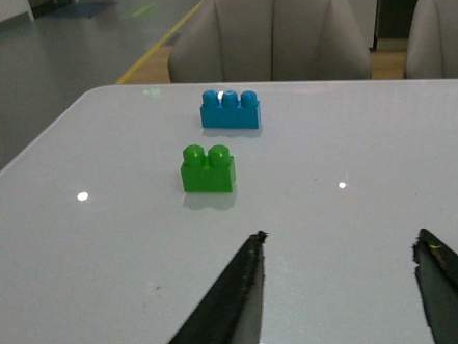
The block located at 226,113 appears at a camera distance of 68.6 cm.
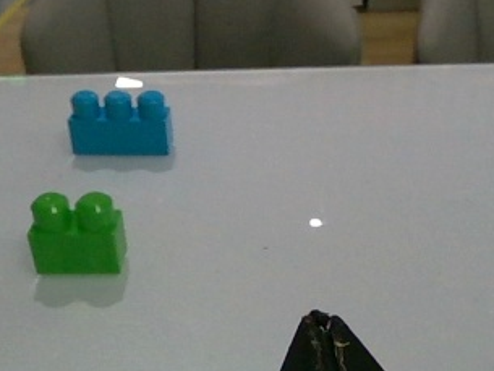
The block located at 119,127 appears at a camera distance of 62.1 cm.
